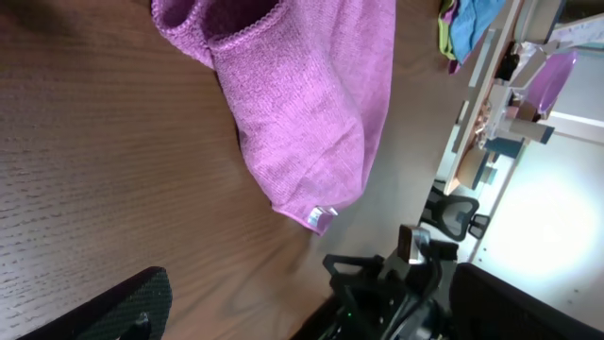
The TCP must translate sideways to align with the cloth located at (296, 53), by 0.004 m left.
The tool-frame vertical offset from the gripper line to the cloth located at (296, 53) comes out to 0.056 m up.
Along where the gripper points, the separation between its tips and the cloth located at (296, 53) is 0.104 m.
